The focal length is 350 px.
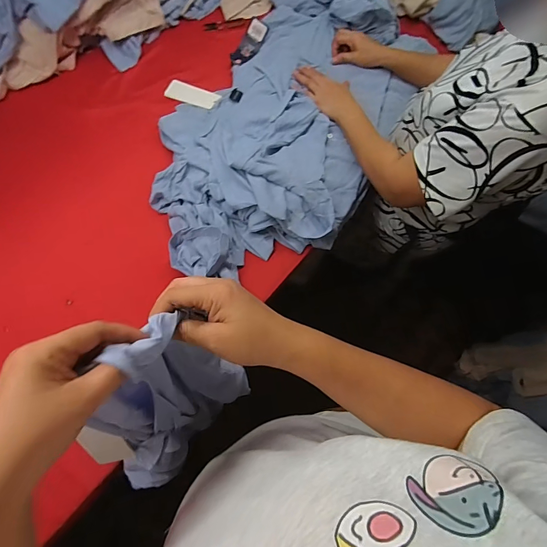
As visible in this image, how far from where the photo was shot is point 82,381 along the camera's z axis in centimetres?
26.3

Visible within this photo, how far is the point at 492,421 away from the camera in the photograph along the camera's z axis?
320mm

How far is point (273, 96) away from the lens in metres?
0.75

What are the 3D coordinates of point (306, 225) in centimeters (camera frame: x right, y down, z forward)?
(6.4, -9.4, 68.7)

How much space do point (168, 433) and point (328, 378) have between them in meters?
0.23

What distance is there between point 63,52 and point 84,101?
3.74 inches

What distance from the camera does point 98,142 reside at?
0.76 m

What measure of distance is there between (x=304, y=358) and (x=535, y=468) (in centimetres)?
18.6

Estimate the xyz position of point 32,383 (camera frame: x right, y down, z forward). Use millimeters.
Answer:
(-169, 77, 247)

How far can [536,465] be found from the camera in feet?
0.78

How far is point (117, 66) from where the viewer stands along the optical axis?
786 mm

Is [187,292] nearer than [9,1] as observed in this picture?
Yes

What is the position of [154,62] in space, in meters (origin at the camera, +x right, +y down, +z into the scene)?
(-0.272, -0.485, 0.811)

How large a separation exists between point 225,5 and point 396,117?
503 millimetres

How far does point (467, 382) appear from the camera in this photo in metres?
1.17

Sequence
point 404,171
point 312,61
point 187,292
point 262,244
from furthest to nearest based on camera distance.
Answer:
point 312,61 > point 262,244 > point 404,171 > point 187,292

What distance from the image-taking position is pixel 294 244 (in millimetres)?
687

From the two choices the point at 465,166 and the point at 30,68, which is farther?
the point at 30,68

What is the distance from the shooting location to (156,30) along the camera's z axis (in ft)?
2.65

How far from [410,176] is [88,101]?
69.7 centimetres

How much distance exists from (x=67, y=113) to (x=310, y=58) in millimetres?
548

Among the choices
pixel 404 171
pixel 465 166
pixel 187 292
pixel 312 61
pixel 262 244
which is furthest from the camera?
pixel 312 61

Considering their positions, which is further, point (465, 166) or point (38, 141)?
point (38, 141)
